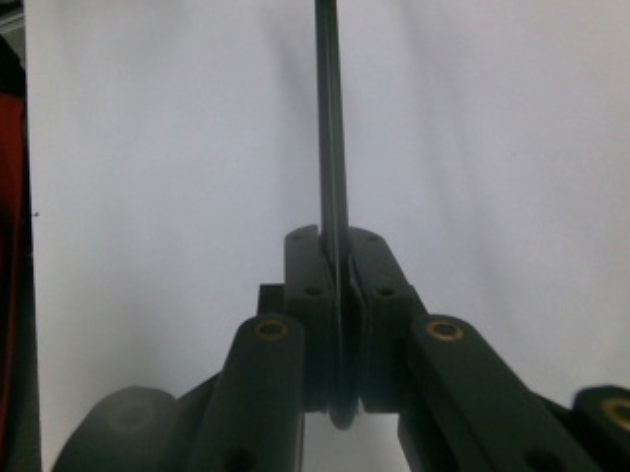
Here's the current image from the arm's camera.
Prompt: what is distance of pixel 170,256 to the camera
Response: Roughly 167 mm.

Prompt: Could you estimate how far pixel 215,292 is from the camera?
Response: Roughly 161 mm.

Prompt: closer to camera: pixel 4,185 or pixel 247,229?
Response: Pixel 247,229.

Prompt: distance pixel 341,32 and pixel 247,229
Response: Roughly 99 mm.

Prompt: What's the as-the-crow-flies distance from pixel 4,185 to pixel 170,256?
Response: Roughly 167 mm.

